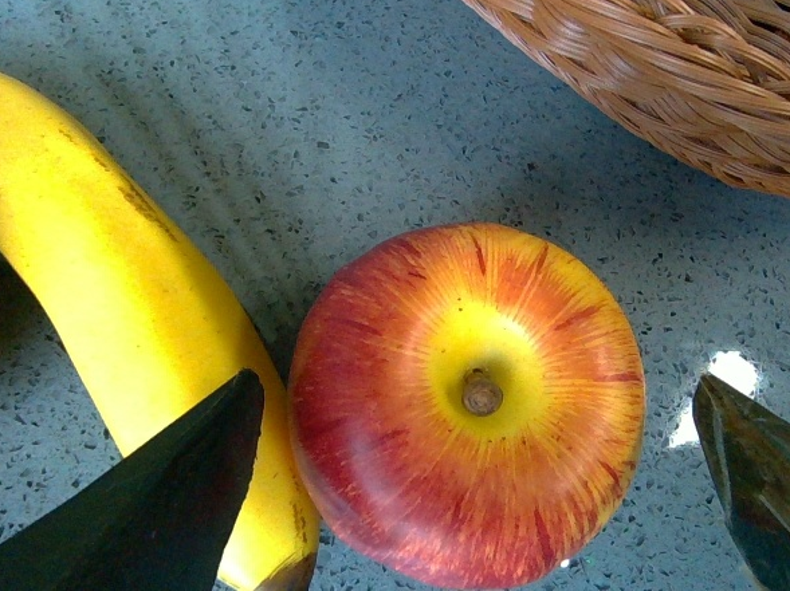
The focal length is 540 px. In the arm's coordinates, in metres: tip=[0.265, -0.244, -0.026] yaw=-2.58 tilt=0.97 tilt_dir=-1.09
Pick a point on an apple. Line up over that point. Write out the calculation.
Apple: at (467, 375)
Spot straight below the gripper: (472, 389)
Error right in the picture ≈ -0.001 m
Error up in the picture ≈ 0.002 m
Picture right, in the arm's axes = (cos(yaw), sin(yaw)) = (cos(-2.58), sin(-2.58)) = (-0.846, -0.533)
Picture up, in the arm's axes = (-sin(yaw), cos(yaw)) = (0.533, -0.846)
Move = error right * picture right + error up * picture up = -0.001 * (-0.846, -0.533) + 0.002 * (0.533, -0.846) = (0.002, -0.001) m
Goal = tip + move = (0.265, -0.244) + (0.002, -0.001) = (0.267, -0.245) m
Length of the move = sqrt(0.002^2 + (-0.001)^2) = 0.002 m
Lined up before moving (within 0.02 m)? 0.002 < 0.02, so yes
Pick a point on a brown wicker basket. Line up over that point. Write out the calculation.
Brown wicker basket: at (702, 47)
Spot straight below the gripper: (472, 389)
Error right in the picture ≈ 0.055 m
Error up in the picture ≈ 0.082 m
Picture right, in the arm's axes = (cos(yaw), sin(yaw)) = (cos(-2.58), sin(-2.58)) = (-0.846, -0.533)
Picture up, in the arm's axes = (-sin(yaw), cos(yaw)) = (0.533, -0.846)
Move = error right * picture right + error up * picture up = 0.055 * (-0.846, -0.533) + 0.082 * (0.533, -0.846) = (-0.003, -0.099) m
Goal = tip + move = (0.265, -0.244) + (-0.003, -0.099) = (0.262, -0.343) m
Length of the move = sqrt((-0.003)^2 + (-0.099)^2) = 0.099 m
Lined up before moving (within 0.02 m)? 0.099 >= 0.02, so no
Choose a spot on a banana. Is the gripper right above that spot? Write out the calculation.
Banana: at (153, 329)
Spot straight below the gripper: (472, 389)
Error right in the picture ≈ -0.066 m
Error up in the picture ≈ 0.015 m
Picture right, in the arm's axes = (cos(yaw), sin(yaw)) = (cos(-2.58), sin(-2.58)) = (-0.846, -0.533)
Picture up, in the arm's axes = (-sin(yaw), cos(yaw)) = (0.533, -0.846)
Move = error right * picture right + error up * picture up = -0.066 * (-0.846, -0.533) + 0.015 * (0.533, -0.846) = (0.064, 0.022) m
Goal = tip + move = (0.265, -0.244) + (0.064, 0.022) = (0.329, -0.222) m
Length of the move = sqrt(0.064^2 + 0.022^2) = 0.068 m
Lined up (within 0.02 m)? 0.068 >= 0.02, so no
